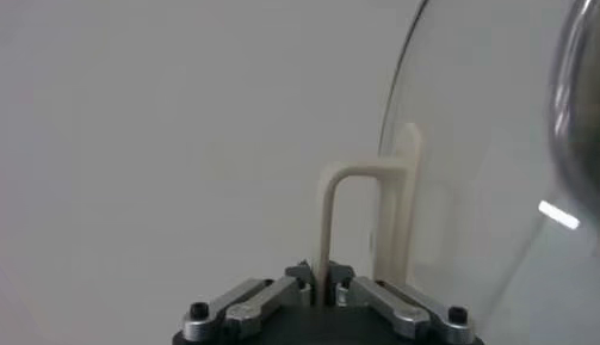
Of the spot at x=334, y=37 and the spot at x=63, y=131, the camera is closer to the spot at x=334, y=37.
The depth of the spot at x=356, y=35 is 51.0 centimetres.
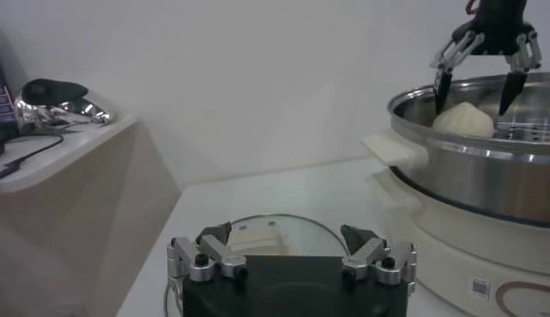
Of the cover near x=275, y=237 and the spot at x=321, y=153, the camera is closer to the cover near x=275, y=237.
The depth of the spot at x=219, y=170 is 74.0 centimetres.
